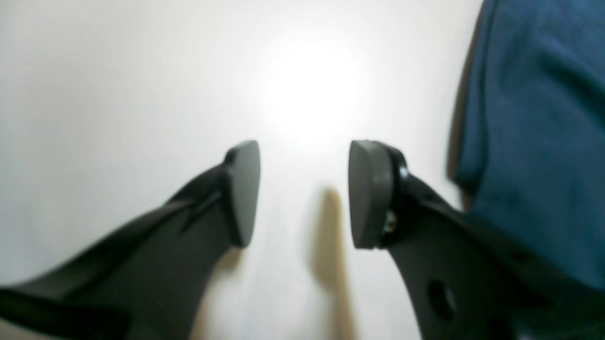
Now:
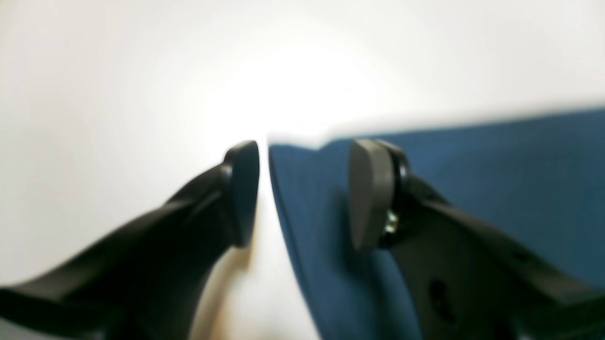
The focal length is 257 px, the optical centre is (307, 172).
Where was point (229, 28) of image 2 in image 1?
out of view
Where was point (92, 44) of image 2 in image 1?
out of view
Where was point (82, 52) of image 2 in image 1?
out of view
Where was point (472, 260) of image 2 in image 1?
on the gripper
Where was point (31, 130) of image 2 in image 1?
out of view
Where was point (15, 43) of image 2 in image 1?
out of view
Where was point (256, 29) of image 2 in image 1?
out of view
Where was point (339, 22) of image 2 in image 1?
out of view
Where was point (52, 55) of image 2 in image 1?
out of view
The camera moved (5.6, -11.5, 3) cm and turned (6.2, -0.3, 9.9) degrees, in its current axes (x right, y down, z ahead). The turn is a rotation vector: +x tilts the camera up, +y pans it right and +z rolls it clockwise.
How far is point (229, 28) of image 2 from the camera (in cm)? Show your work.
Same point in image 1: out of view, so can't triangulate
Depth: about 18.4 cm
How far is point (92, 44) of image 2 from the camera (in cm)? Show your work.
Same point in image 1: out of view, so can't triangulate
Depth: about 17.3 cm
